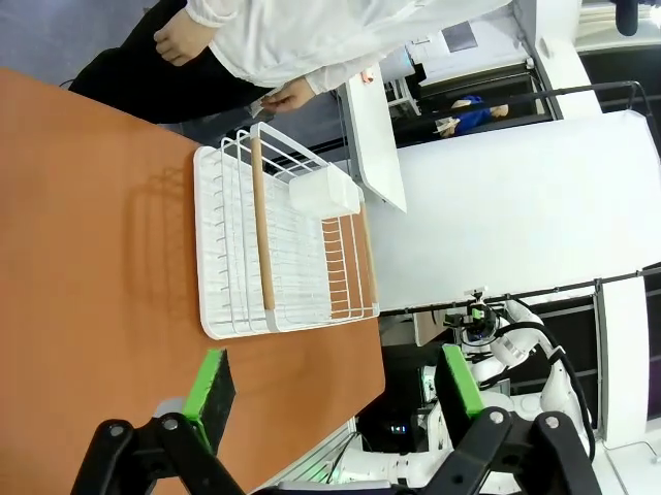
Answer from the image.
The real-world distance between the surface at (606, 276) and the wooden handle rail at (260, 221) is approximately 5.6 feet.
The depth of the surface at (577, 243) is 4.9 feet.
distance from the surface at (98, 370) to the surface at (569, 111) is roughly 14.8 feet
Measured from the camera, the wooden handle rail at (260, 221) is 1.6 feet away.
